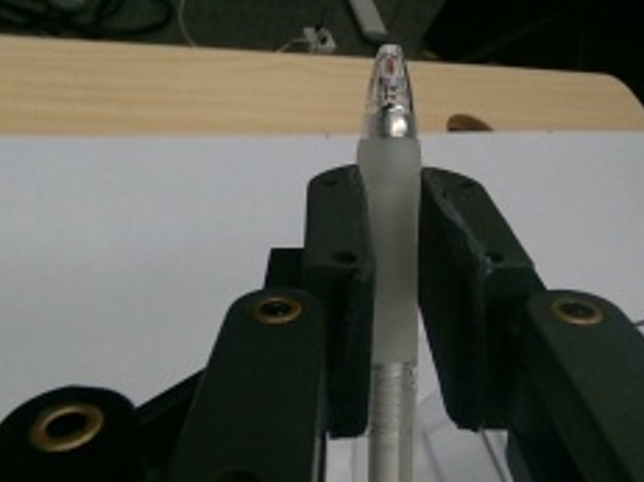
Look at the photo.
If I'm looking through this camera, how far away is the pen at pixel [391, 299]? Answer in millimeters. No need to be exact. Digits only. 101
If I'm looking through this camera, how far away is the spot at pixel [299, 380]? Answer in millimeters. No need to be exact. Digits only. 63
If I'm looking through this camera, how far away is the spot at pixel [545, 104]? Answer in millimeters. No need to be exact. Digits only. 543
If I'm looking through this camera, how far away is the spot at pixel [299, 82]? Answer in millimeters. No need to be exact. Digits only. 444
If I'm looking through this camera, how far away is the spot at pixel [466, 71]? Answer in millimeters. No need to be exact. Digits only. 528
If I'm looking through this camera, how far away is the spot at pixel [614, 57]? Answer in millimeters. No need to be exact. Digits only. 1206
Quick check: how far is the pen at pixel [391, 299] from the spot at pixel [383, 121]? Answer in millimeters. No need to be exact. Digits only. 33
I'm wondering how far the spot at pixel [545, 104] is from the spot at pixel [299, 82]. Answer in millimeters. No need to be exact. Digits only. 243
